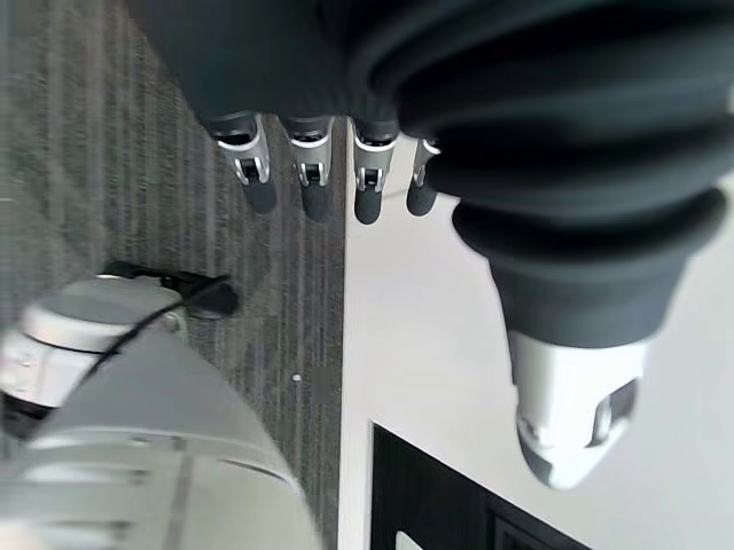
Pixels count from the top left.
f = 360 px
### Work out which of the spot at x=491, y=484 and the spot at x=337, y=86 is closer to the camera.
spot at x=337, y=86

### Work out which of the spot at x=148, y=325 and the spot at x=171, y=180 is closer to the camera.
spot at x=148, y=325

### Work out which of the spot at x=177, y=505 and the spot at x=29, y=17 is closer to the camera.
spot at x=177, y=505

### distance from camera to the spot at x=463, y=342? Use inches.
18.6

### What is the direct line distance between the spot at x=29, y=17 and the spot at x=337, y=86? Use inches.
27.3

